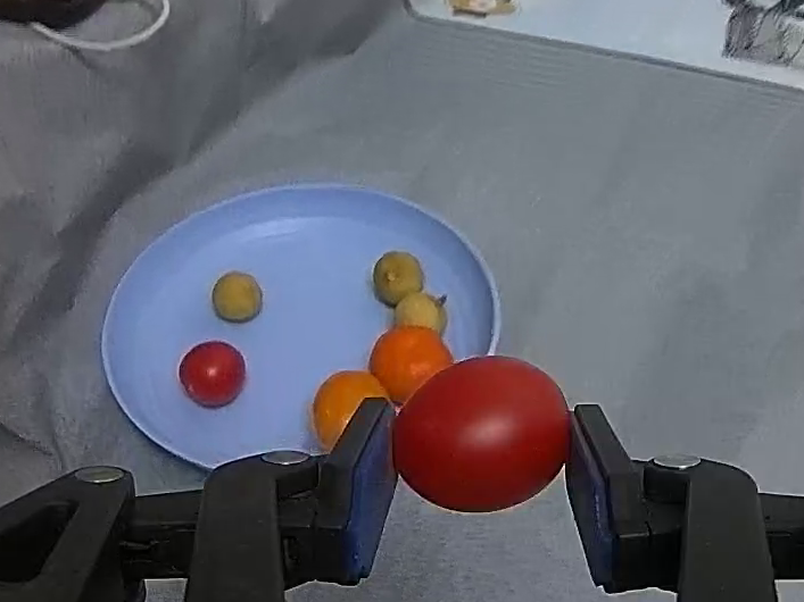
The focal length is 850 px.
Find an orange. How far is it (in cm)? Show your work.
Position in the image: (407, 351)
Edges: (378, 380), (436, 332)
Size in the image = √((436 - 378)² + (380 - 332)²) = 75 px
True size ≈ 3.4 cm
Distance from the camera = focal length × true size / size in the image = 850 × 3.4 / 75 = 38.5 cm
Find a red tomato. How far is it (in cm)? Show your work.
Position in the image: (482, 437)
Edges: (481, 358), (481, 510)
Size in the image = 510 - 358 = 152 px
True size ≈ 2.4 cm
Distance from the camera = focal length × true size / size in the image = 850 × 2.4 / 152 = 13.4 cm
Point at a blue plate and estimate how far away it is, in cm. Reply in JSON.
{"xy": [312, 243], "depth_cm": 46.4}
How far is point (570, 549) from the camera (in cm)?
33.3
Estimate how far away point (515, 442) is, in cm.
12.7
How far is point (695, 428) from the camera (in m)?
0.378
